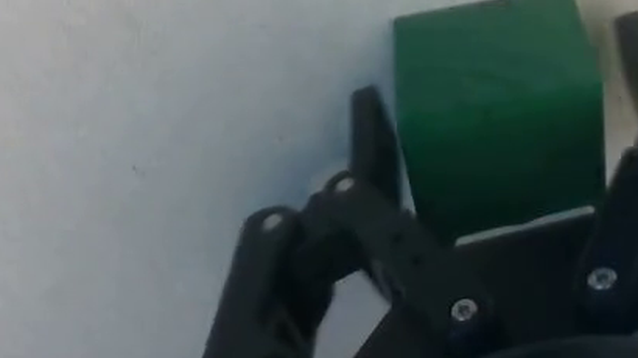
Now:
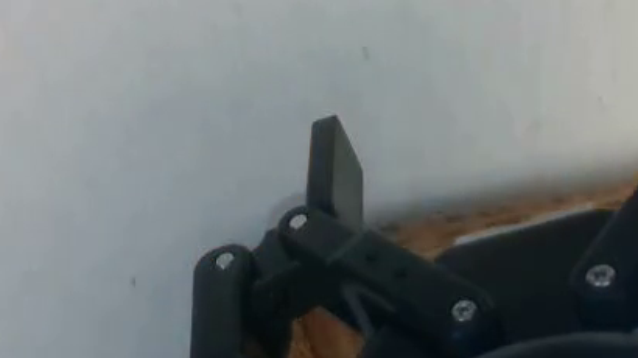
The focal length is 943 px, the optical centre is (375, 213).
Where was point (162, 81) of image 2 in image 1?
[63, 261]
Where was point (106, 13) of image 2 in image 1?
out of view
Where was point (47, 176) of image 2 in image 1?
out of view
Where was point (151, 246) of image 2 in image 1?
out of view
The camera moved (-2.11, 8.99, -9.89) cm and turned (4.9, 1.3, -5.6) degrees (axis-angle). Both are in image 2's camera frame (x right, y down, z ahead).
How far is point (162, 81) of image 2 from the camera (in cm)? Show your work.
Same point in image 1: (63, 261)
Lens distortion: small
With the camera's turn undone = (63, 261) rotated by (-4.9, -1.3, 5.6) degrees = (30, 311)
Parallax in y = 311 − 81 = 230 px
Pixels from centre = 311 − 213 = 98 px
Depth = (focal length × move down − pixels from centre × move ahead) ÷ parallax = (943 × 8.99 − 98 × (-9.89)) ÷ 230 = (8477.57 − (-969.22)) ÷ 230 = 9446.79 ÷ 230 = 41.1 cm
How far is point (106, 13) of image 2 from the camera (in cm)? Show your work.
Same point in image 1: out of view, so can't triangulate
Estimated depth ≈ 39.6 cm
